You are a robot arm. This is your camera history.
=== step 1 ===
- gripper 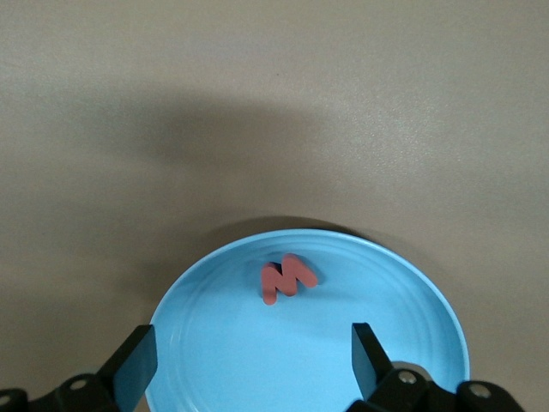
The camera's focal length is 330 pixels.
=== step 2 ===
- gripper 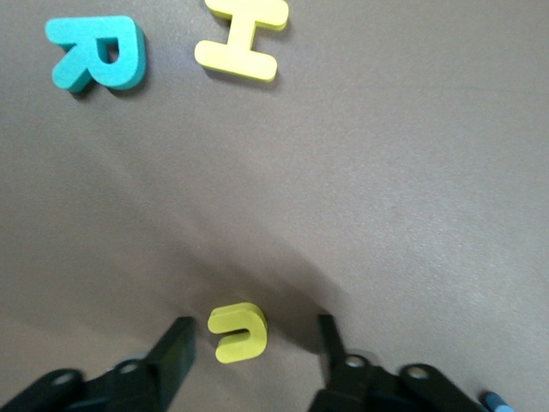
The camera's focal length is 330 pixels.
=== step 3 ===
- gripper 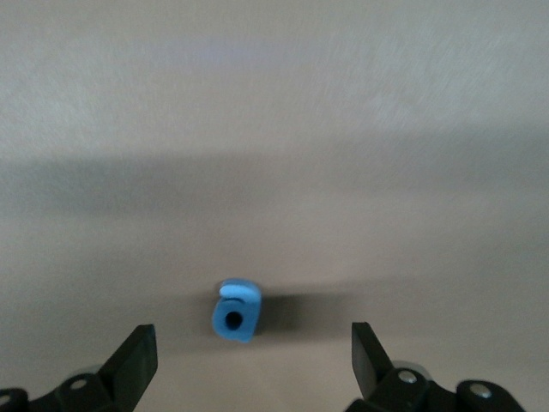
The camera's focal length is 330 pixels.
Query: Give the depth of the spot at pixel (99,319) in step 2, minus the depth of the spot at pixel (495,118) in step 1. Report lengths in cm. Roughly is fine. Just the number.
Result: -4
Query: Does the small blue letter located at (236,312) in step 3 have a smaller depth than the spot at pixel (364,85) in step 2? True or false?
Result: False.
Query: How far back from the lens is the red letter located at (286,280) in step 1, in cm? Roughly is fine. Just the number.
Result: 20
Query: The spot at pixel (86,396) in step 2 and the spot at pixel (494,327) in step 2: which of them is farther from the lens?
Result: spot at pixel (494,327) in step 2
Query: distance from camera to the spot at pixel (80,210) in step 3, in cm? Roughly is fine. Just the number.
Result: 17
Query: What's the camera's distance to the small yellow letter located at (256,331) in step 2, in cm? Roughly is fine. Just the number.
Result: 14
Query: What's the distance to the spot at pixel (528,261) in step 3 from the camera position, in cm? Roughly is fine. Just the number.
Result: 18
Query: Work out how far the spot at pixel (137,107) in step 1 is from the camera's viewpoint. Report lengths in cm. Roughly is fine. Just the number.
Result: 19
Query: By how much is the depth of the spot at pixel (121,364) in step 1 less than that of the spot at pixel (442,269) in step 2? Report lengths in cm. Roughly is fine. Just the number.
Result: 3
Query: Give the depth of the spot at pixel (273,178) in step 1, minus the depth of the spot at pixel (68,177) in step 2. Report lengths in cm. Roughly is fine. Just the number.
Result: 6
